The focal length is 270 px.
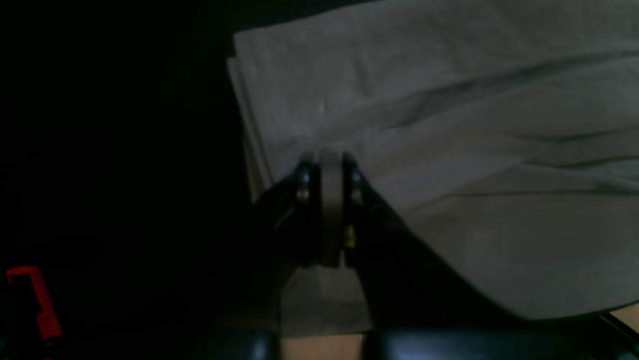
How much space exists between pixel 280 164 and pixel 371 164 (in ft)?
0.175

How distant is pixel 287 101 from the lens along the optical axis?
0.527 ft

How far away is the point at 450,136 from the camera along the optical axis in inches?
6.24

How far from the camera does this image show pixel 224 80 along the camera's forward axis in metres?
0.163

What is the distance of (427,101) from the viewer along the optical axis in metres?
0.158

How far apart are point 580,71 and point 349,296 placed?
0.186 meters

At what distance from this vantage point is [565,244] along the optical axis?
16.3cm

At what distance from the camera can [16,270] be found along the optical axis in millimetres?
186

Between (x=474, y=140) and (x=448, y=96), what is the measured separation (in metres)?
0.030

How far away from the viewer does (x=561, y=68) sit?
15.4cm

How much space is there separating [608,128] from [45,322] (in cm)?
38.5

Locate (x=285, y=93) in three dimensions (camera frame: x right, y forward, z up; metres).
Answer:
(-0.023, 0.160, 0.053)

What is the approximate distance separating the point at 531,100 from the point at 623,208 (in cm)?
8.6

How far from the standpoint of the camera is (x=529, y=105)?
0.156m

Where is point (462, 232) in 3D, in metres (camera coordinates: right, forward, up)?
(0.080, 0.158, -0.029)

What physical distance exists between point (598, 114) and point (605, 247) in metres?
0.079

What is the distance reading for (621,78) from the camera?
0.497ft

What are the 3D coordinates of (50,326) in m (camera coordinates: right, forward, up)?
(-0.195, 0.188, -0.102)
